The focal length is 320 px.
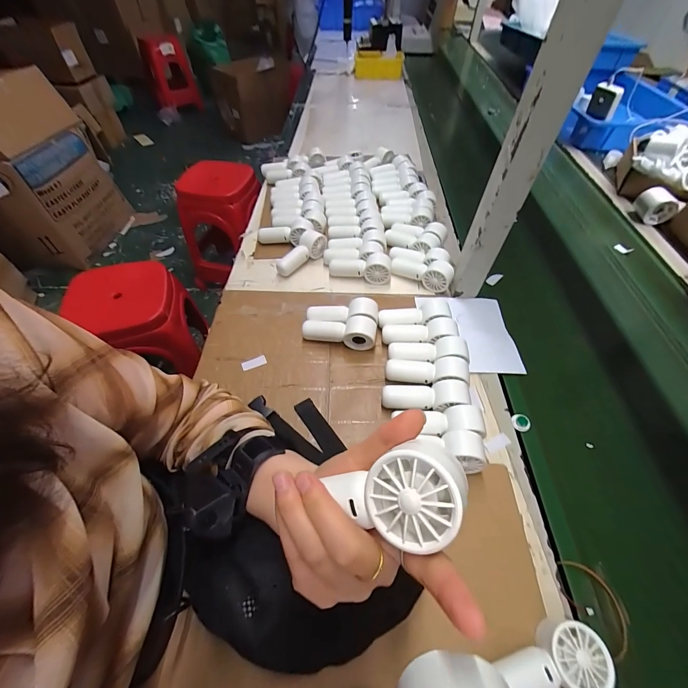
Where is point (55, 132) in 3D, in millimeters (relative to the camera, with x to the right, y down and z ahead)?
(-1262, -926, 1386)

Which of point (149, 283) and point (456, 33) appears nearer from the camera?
point (149, 283)

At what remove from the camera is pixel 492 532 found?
14.18 inches

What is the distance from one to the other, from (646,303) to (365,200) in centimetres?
57.1

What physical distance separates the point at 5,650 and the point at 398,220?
2.283ft

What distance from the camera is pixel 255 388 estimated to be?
448 millimetres

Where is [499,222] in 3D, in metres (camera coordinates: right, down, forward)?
(0.216, -0.169, 0.441)

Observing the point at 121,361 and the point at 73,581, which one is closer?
the point at 73,581

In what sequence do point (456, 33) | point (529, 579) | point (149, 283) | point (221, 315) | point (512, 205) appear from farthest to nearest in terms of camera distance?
point (456, 33)
point (149, 283)
point (221, 315)
point (512, 205)
point (529, 579)

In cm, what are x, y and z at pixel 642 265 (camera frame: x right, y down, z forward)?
(59.8, -15.7, 63.5)

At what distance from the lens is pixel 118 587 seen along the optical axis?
0.700 feet

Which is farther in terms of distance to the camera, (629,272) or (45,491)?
(629,272)

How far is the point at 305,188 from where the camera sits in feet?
2.249

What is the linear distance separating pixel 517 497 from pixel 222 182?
1.413 meters

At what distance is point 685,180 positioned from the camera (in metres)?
0.710

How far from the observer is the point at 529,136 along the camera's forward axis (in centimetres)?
35.4

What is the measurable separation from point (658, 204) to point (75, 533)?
1034mm

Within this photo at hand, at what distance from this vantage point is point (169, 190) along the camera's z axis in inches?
80.87

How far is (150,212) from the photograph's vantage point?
6.233 ft

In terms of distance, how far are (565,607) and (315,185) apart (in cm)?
77.1

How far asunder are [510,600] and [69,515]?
15.25 inches

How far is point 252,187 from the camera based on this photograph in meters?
1.256

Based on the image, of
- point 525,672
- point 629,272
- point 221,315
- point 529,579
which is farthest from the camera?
point 629,272
